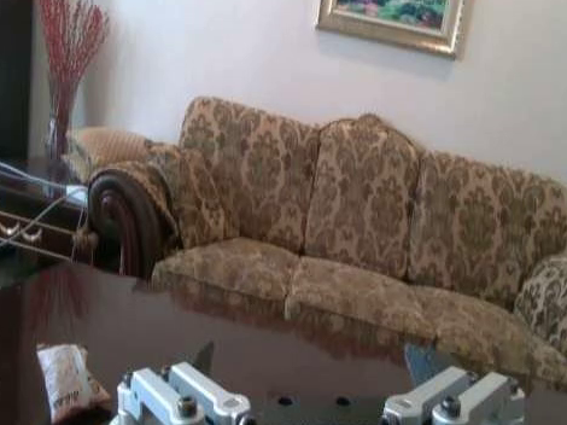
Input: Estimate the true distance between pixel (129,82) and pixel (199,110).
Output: around 0.66 m
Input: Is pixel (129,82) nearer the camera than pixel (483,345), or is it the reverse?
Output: pixel (483,345)
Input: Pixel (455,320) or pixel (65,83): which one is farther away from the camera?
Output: pixel (65,83)
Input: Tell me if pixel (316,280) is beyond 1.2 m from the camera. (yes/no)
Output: yes
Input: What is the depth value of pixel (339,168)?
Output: around 2.10 m
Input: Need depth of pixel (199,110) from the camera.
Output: around 2.17 m
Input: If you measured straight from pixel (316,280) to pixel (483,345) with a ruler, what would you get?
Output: around 0.65 m
